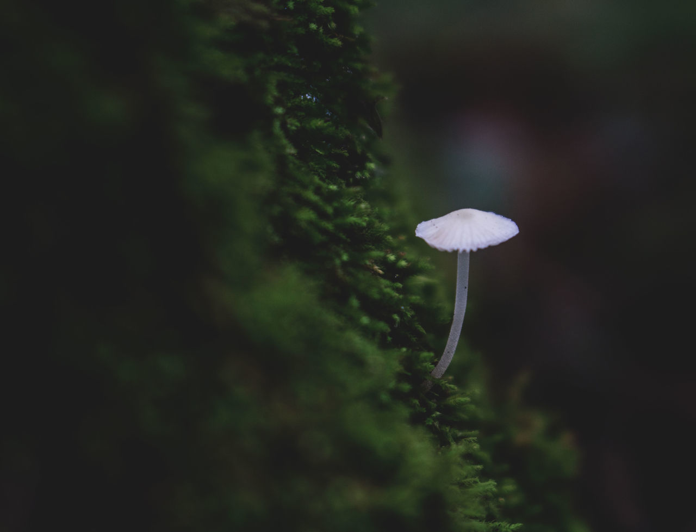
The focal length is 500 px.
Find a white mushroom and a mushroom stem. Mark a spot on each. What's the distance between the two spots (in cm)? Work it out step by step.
White mushroom: pixel (463, 242), depth: about 6.5 cm
Mushroom stem: pixel (457, 317), depth: about 7.3 cm
Offset in the image plane: about 1.1 cm
Depth offset = 7.3 - 6.5 = 0.8 cm
Distance = sqrt(offset in the image plane^2 + depth offset^2) = sqrt(1.1^2 + 0.8^2) = 1.4 cm
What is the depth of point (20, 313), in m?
0.036
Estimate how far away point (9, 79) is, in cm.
3.6
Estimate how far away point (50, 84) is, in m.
0.037
